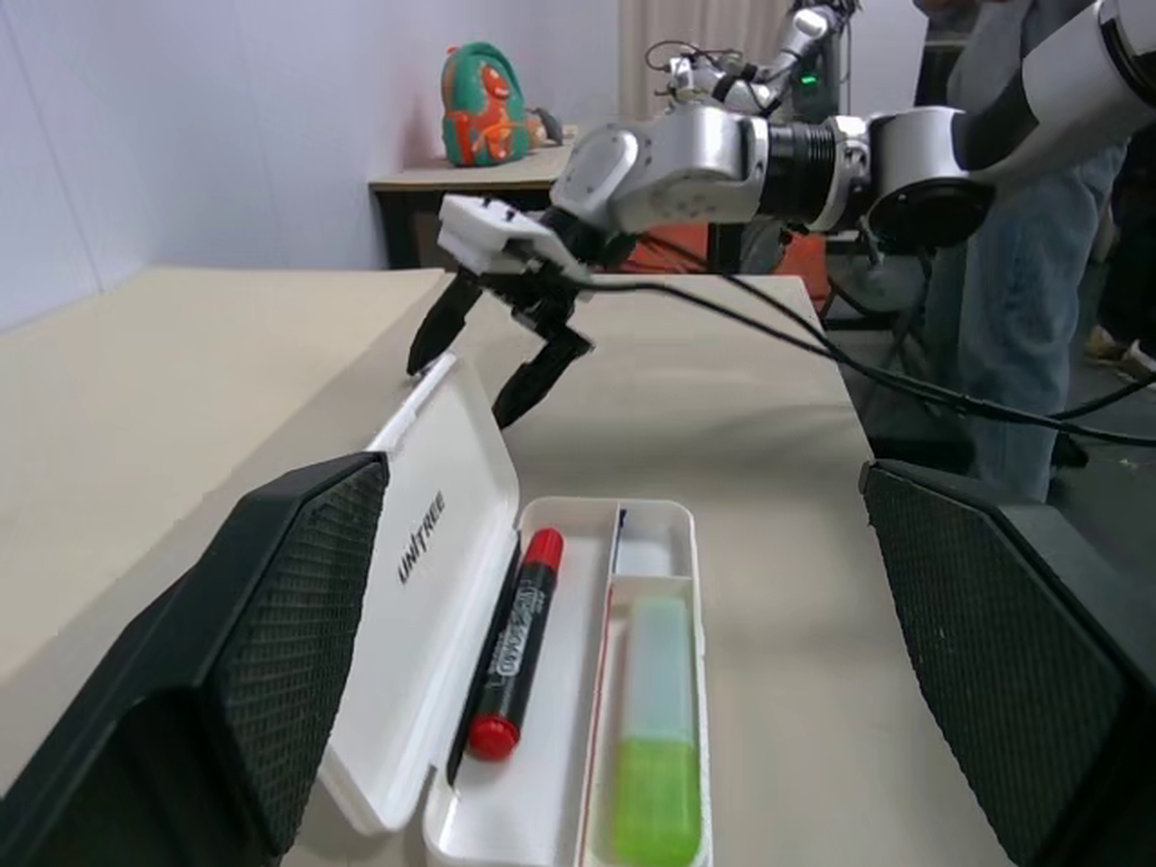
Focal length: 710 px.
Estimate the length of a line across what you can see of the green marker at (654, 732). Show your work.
Real size ≈ 2.4 cm
Endpoints: (622, 732), (694, 732)
Apparent size = 694 − 622 = 72 px
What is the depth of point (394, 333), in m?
0.627
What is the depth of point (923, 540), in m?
0.087
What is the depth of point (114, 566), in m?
0.358
